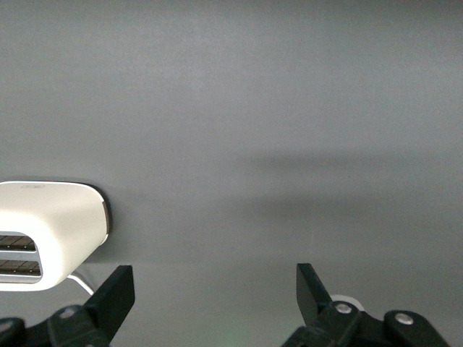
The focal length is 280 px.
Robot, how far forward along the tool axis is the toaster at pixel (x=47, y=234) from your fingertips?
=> 23.5 cm.
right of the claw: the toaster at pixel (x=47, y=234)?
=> No.
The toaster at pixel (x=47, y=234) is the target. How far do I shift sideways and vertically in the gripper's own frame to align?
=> 26.0 cm left, 4.3 cm down.
